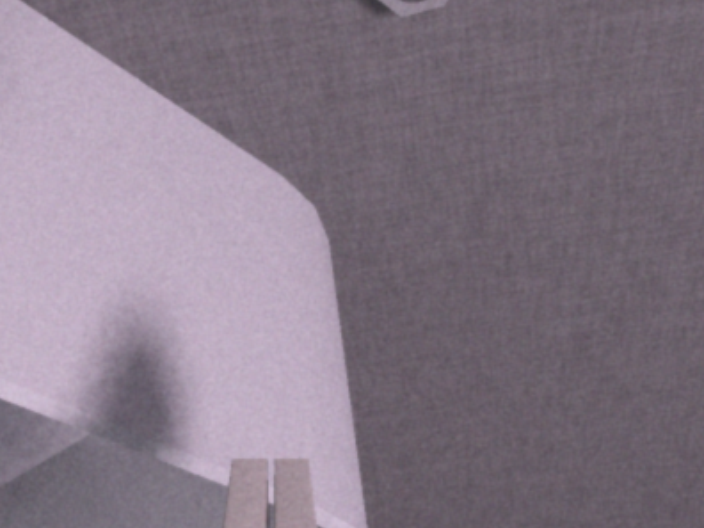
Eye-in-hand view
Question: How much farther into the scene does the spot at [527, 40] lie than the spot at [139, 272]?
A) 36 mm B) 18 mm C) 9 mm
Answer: A

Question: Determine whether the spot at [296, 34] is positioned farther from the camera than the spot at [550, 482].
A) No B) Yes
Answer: A

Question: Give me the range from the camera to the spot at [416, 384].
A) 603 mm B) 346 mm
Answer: B

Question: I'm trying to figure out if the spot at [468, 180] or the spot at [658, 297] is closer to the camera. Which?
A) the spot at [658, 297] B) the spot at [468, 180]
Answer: B

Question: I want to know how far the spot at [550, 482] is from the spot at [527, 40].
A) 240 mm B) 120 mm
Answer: A

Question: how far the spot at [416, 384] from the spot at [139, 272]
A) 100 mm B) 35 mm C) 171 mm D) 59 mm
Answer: C

